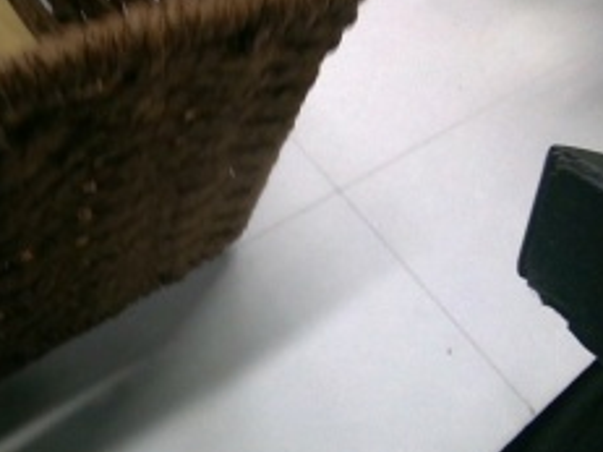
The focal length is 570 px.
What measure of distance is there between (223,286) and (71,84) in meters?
0.127

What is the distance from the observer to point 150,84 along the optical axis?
0.100m

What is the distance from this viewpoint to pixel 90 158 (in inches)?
4.17

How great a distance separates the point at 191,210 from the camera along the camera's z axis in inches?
6.25

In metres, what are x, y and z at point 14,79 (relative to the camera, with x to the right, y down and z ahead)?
(-0.042, -0.021, 0.077)

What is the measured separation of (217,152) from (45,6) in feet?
0.538

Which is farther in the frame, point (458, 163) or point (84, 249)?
point (458, 163)

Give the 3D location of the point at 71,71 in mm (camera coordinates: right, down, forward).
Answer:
(-35, -24, 82)

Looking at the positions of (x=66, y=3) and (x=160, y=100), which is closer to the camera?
(x=160, y=100)

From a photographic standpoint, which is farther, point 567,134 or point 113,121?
point 567,134

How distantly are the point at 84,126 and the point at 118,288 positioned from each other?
82 mm

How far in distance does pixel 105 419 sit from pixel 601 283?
140mm

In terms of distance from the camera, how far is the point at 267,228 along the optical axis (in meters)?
0.221

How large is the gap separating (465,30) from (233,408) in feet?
0.807

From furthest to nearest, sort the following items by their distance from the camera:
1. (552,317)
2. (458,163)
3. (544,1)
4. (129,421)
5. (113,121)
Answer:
(544,1), (458,163), (552,317), (129,421), (113,121)

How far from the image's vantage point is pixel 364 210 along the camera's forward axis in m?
0.239

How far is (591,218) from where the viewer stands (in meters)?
0.083

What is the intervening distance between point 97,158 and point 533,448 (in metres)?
0.176

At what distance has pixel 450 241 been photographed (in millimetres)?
243

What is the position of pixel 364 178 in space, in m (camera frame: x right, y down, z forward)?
(0.025, -0.020, 0.248)

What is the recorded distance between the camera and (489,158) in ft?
0.904

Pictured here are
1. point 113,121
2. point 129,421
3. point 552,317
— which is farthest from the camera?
point 552,317

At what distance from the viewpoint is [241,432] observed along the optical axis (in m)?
0.178
